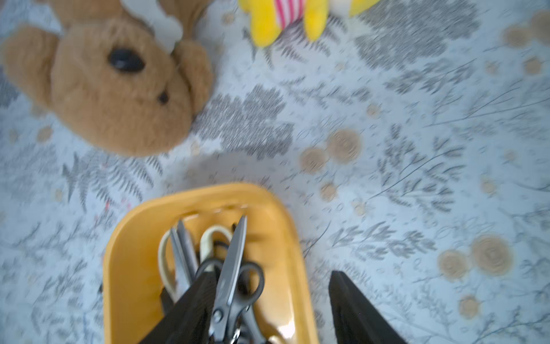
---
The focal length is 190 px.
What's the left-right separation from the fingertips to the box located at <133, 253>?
Left: 13.0 cm
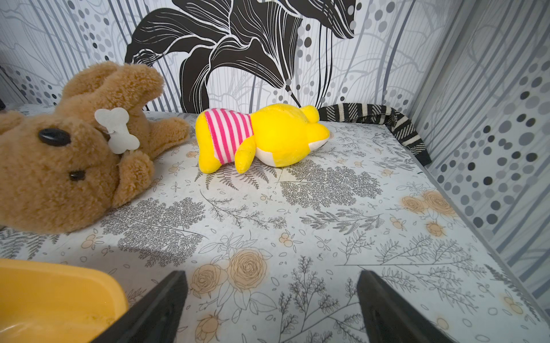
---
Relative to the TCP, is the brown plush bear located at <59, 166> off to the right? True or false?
False
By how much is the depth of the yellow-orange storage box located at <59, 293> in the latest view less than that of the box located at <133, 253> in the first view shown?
4.0 cm
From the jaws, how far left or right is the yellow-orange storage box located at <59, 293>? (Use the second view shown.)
Left: 15.6 cm
